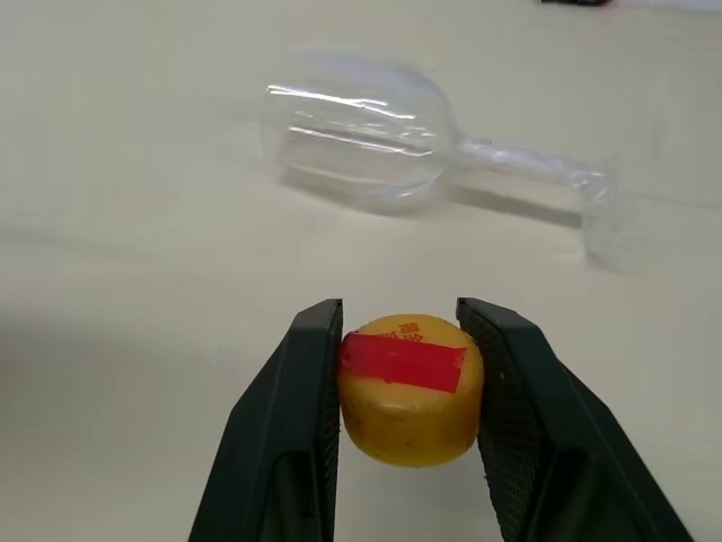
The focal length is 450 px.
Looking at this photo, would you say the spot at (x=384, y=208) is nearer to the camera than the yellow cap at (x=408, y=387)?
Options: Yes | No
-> No
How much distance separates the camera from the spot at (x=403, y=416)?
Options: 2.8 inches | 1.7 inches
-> 2.8 inches
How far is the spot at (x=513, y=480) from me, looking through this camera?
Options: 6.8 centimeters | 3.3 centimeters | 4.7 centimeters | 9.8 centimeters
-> 6.8 centimeters
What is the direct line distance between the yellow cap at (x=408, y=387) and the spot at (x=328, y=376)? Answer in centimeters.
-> 1.4 centimeters
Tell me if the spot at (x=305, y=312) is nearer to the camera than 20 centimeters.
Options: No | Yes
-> Yes
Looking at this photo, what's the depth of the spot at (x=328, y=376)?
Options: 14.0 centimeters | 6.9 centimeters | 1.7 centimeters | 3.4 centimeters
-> 6.9 centimeters
